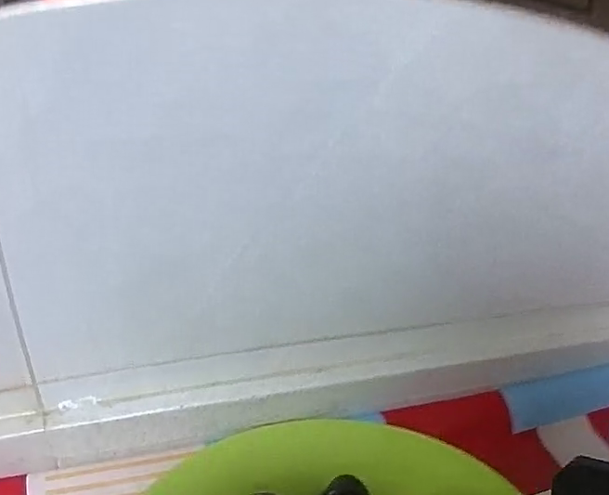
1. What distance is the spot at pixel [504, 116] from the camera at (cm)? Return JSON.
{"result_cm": 29.1}
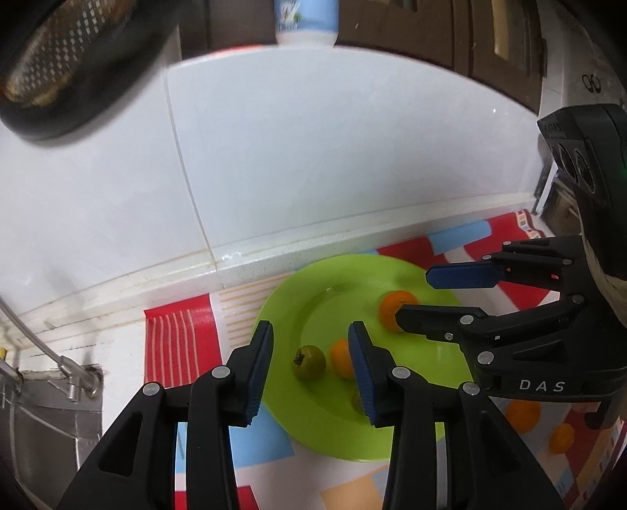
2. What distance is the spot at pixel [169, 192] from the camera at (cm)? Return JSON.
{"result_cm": 18.4}
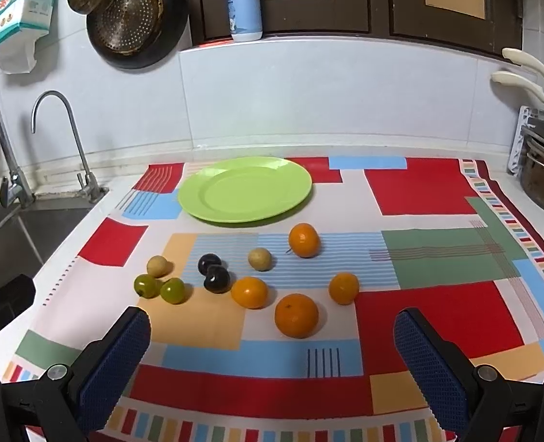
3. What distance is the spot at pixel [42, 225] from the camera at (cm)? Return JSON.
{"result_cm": 50.9}
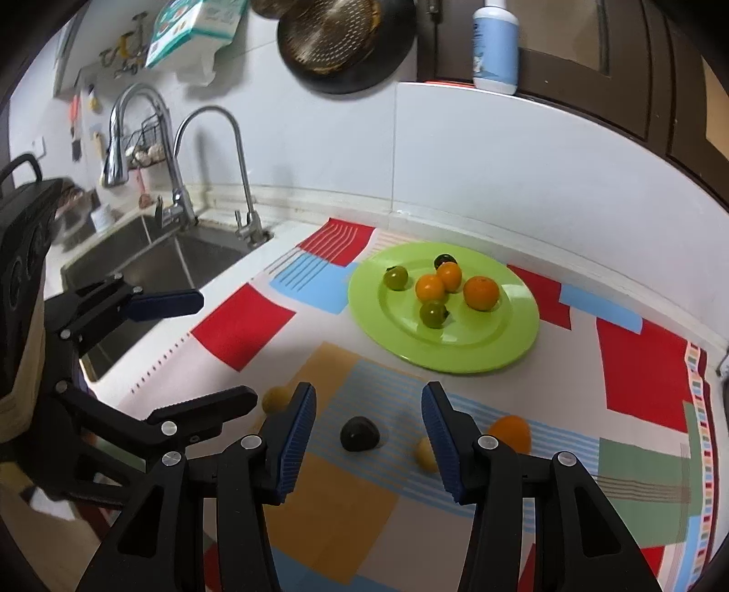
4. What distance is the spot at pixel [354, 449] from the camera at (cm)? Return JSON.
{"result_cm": 18.4}
